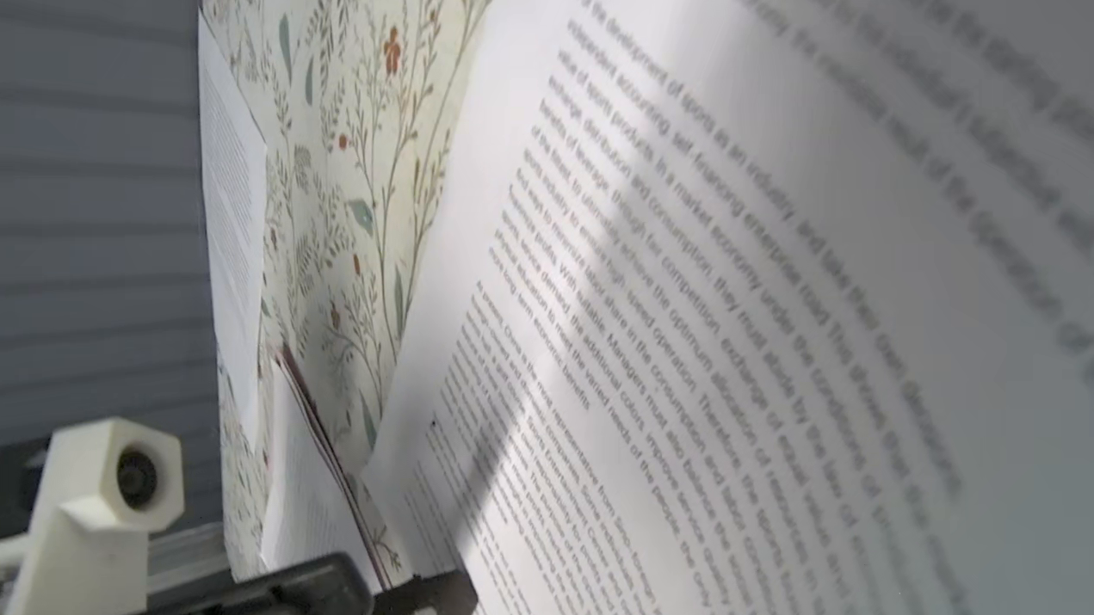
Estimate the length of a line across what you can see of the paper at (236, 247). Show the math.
Real span: about 30.4 cm
Opposite edges: (229, 67), (245, 432)
Apparent span = sqrt((245 - 229)^2 + (432 - 67)^2) = 365 px
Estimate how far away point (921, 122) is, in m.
0.083
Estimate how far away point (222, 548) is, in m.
0.859
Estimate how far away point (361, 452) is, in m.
0.298
